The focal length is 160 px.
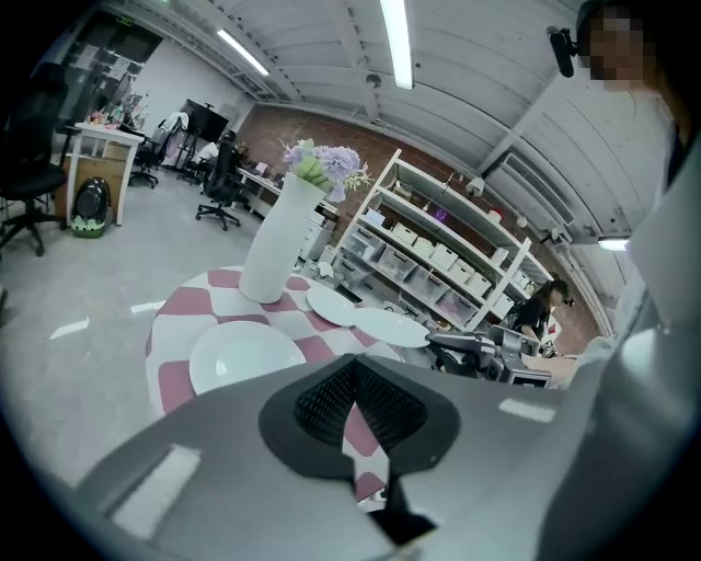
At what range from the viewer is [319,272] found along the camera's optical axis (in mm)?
1684

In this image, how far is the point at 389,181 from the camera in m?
2.37

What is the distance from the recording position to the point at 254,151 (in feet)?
9.74

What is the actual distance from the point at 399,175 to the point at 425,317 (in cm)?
203.0

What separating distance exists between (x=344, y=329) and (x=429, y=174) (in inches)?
112.25

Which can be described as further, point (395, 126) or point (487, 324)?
point (395, 126)

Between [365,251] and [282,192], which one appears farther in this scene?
[365,251]

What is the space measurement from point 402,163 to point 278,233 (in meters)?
2.14

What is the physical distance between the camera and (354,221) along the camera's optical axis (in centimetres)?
198.9

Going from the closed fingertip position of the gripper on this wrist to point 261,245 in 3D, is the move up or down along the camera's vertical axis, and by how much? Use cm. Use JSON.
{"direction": "up", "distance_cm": 10.7}

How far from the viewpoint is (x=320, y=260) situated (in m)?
2.42

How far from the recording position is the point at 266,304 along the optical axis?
0.994 feet

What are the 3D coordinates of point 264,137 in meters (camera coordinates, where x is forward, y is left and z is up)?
(2.877, 2.023, 3.236)

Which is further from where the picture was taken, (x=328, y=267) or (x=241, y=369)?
(x=328, y=267)

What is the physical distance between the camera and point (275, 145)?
9.301ft

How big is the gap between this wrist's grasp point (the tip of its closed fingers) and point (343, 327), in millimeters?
282

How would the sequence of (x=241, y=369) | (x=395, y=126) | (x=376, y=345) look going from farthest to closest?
1. (x=395, y=126)
2. (x=376, y=345)
3. (x=241, y=369)

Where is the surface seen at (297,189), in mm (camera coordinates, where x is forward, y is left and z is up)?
(235, 86, 139)

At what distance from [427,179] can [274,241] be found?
82.82 inches

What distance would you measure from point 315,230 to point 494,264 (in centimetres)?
235.1

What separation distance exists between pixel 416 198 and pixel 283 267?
2170mm

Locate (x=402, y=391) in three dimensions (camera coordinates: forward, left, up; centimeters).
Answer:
(7.1, -2.5, -5.7)

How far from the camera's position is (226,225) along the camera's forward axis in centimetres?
179.2

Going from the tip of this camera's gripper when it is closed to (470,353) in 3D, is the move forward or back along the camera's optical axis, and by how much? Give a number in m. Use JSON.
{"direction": "forward", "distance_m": 0.095}

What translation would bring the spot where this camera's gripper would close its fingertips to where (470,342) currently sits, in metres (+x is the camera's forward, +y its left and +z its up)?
(0.096, -0.167, -0.043)

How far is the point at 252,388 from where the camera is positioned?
72 millimetres

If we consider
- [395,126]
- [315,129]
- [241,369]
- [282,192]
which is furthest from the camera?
[315,129]
